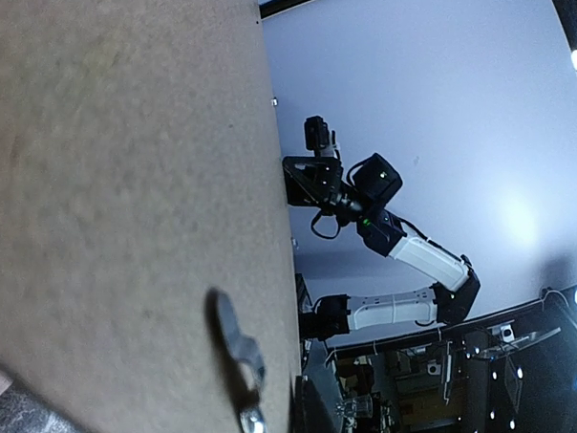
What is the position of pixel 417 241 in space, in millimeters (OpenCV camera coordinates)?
(237, 45, 568)

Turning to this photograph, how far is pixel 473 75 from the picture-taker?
0.70 metres

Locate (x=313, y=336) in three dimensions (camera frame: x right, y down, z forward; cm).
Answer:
(5.7, 27.0, 70.2)

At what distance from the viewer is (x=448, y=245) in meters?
0.82

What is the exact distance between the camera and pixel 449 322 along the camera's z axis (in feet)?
2.01

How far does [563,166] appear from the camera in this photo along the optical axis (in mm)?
690

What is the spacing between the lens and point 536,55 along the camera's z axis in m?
0.64

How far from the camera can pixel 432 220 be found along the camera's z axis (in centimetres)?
81.8

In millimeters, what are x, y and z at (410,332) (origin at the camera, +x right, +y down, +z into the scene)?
(368, 348, 903)

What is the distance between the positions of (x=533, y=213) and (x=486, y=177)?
0.19m

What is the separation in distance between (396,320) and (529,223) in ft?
1.65

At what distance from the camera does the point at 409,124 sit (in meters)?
0.77

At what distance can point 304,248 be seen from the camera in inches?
36.02

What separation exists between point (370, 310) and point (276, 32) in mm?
724

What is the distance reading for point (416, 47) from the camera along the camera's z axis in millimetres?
715

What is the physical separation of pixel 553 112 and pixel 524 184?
8.80 inches

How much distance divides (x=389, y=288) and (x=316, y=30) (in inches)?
28.89

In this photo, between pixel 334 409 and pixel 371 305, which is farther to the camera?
pixel 334 409

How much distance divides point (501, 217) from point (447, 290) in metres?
0.34

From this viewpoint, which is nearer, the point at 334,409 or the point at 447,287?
the point at 447,287

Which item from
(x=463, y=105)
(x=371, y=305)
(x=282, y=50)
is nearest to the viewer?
(x=371, y=305)

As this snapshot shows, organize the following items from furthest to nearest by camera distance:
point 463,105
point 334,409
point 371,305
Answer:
point 334,409, point 463,105, point 371,305

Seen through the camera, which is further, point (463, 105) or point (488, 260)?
point (488, 260)
